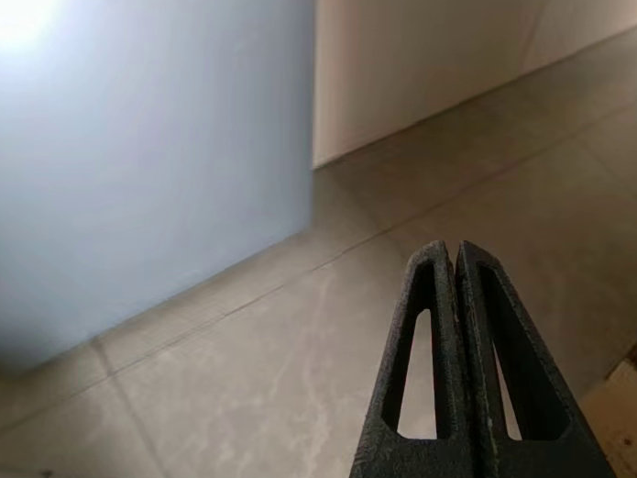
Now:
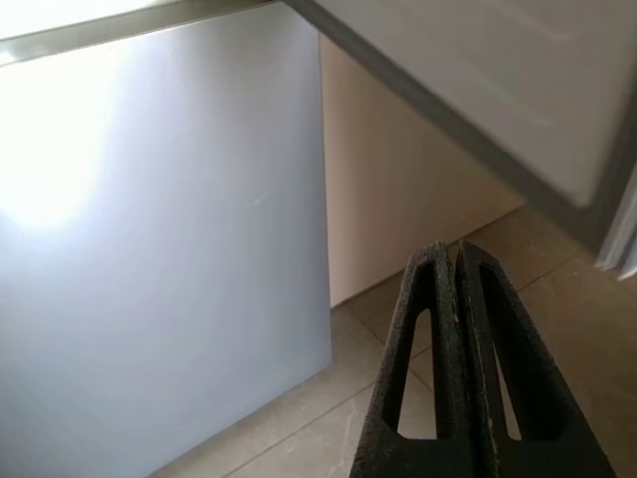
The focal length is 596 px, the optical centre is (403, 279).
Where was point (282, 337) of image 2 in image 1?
[261, 196]
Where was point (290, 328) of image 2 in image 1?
[269, 188]
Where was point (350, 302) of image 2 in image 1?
[333, 165]
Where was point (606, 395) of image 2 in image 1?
[581, 283]
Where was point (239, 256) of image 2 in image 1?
[218, 107]
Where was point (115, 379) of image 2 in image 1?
[84, 227]
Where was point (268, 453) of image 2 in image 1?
[242, 310]
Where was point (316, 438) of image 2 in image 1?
[291, 299]
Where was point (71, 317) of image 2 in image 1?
[33, 160]
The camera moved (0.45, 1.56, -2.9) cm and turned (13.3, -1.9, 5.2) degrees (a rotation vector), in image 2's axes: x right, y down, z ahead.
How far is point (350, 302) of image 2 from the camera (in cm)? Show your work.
In image 1: (333, 165)
Lens distortion: small
Corrected for the turn = (333, 165) rotated by (-13.3, 1.9, -5.2) degrees = (350, 310)
Parallax in y = 310 - 302 = 8 px, too small to triangulate
Depth: about 131.1 cm
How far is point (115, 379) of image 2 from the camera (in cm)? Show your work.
In image 1: (84, 227)
Lens distortion: small
Corrected for the turn = (84, 227) rotated by (-13.3, 1.9, -5.2) degrees = (108, 394)
Parallax in y = 394 - 379 = 15 px
Pixels from centre = 394 - 279 = 115 px
Depth = (focal length * move down - pixels from centre * move ahead) / parallax = (596 * 1.56 - 115 * (-2.9)) / 15 = (929.76 - (-333.5)) / 15 = 1263.26 / 15 = 84.2 cm
